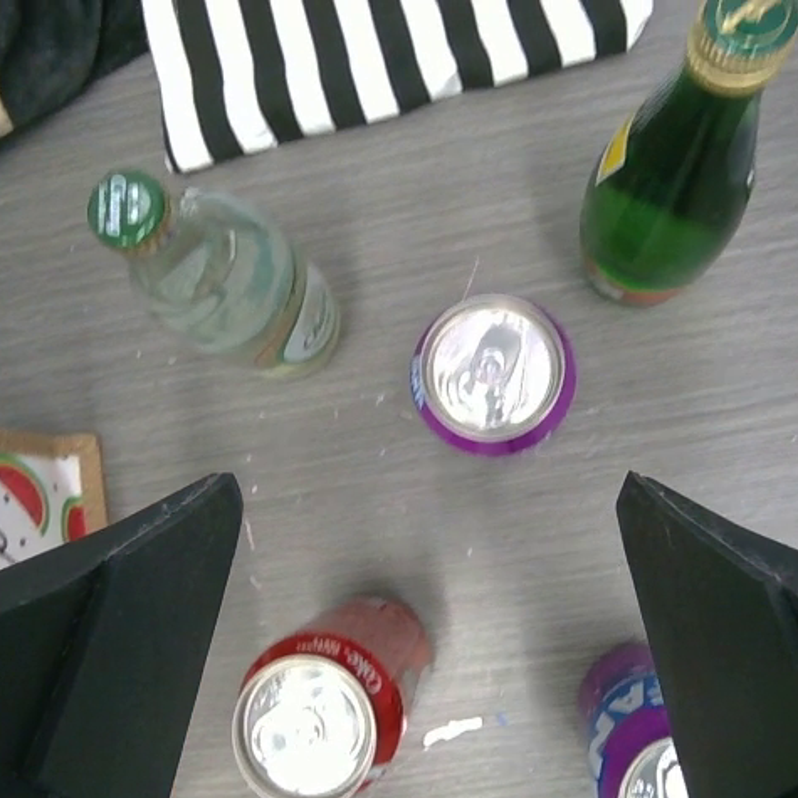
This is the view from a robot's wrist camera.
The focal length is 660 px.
how far to the Coke can near <328, 698> from the fingertips
(Unit: mm) -> 125 mm.
In this image, is the striped cloth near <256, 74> less than 200 mm from the tips of the fingers? -> No.
To center the gripper on the purple can near <491, 362>, go left or right? -> Right.
Sideways adjustment for the green bottle near <667, 197>? (Unit: mm) -> 89 mm right.
Determine if the Chang bottle near <219, 273> is positioned left of the end effector. -> Yes.
Would a 200 mm advance of the TCP along its approach vector fall short of the green bottle near <667, 197>? -> No.
